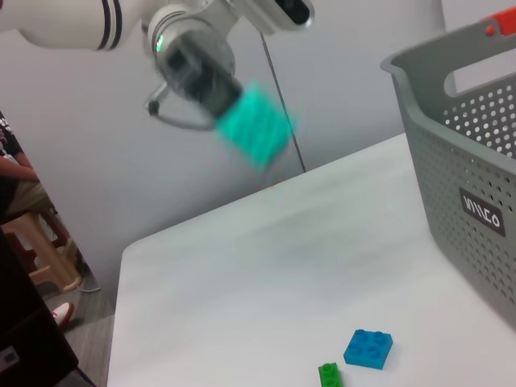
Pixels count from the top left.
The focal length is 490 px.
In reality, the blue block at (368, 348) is 34 millimetres wide.
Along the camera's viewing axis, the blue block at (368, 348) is 402 millimetres out.
